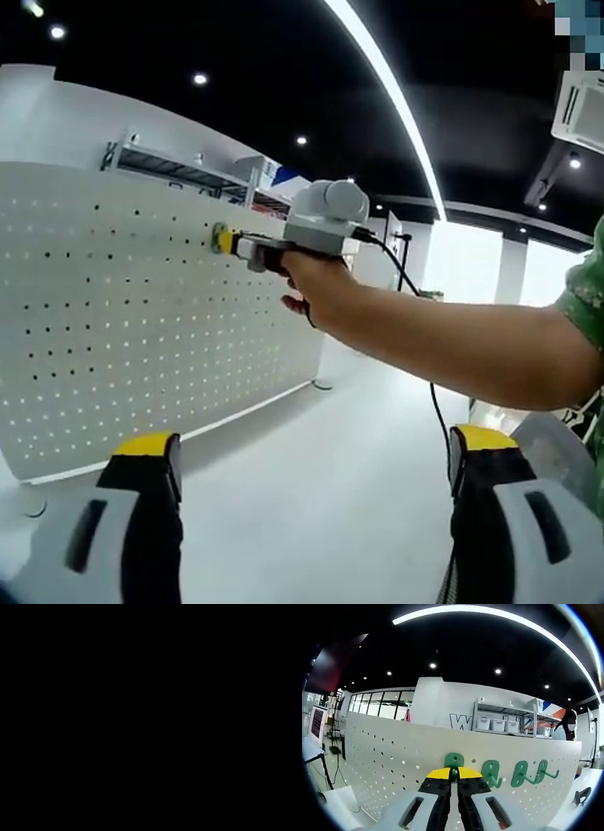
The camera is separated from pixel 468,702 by 2.615 m.
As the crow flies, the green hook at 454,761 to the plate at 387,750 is 0.115 m.
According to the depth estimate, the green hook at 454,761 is 0.123 m from the camera.
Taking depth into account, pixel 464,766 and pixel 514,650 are 2.499 m apart.
